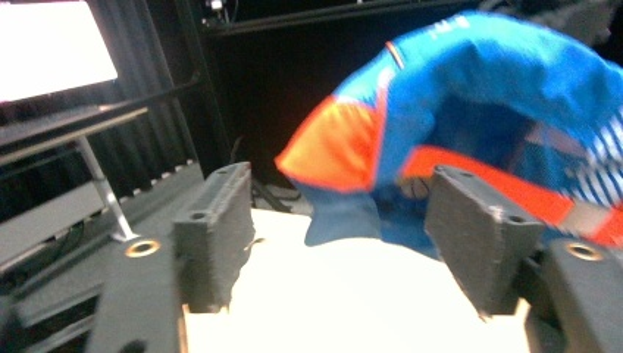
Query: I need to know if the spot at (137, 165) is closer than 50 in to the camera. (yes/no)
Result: no
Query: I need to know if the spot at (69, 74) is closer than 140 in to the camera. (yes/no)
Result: yes
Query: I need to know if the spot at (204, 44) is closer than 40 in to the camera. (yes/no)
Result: no
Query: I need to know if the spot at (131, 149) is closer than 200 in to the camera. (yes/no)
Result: yes
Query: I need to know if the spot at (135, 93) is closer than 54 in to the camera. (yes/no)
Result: no
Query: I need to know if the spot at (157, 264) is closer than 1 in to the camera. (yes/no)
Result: no
